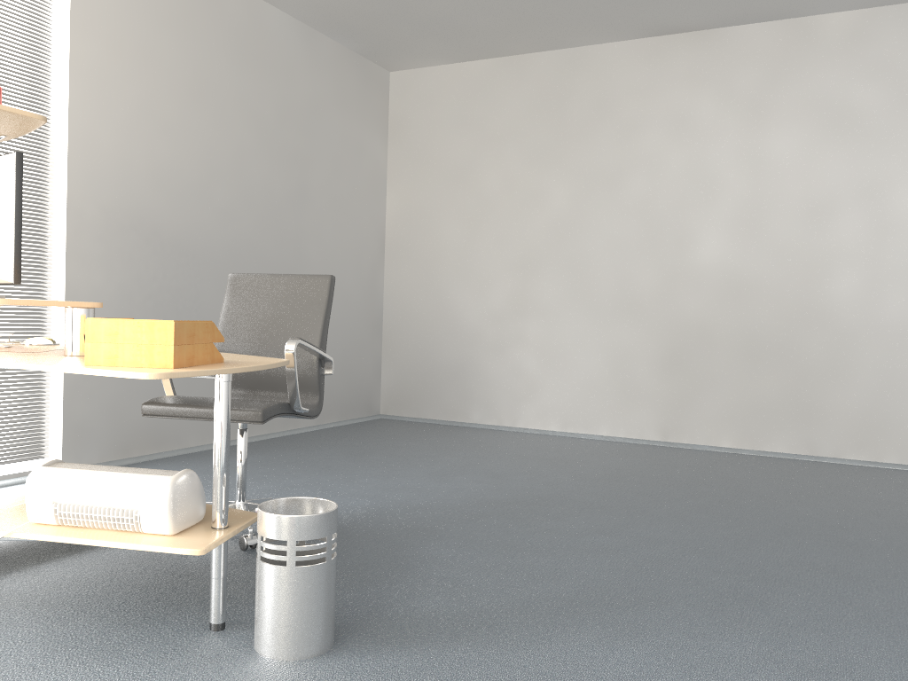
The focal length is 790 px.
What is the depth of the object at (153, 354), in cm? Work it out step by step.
Edges: (84, 355), (222, 356)
Real size ~ 36.1 cm
Size in pixels = sqrt((222 - 84)**2 + (356 - 355)**2) = 138 px
Depth = focal length * real size / size in pixels = 790 * 36.1 / 138 = 206.7 cm
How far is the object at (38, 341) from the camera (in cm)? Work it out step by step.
Edges: (22, 342), (57, 342)
Real size ~ 13.1 cm
Size in pixels = 57 - 22 = 35 px
Depth = focal length * real size / size in pixels = 790 * 13.1 / 35 = 295.7 cm
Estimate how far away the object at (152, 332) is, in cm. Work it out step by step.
Edges: (81, 329), (221, 334)
Real size ~ 36.5 cm
Size in pixels = sqrt((221 - 81)**2 + (334 - 329)**2) = 140 px
Depth = focal length * real size / size in pixels = 790 * 36.5 / 140 = 206.0 cm
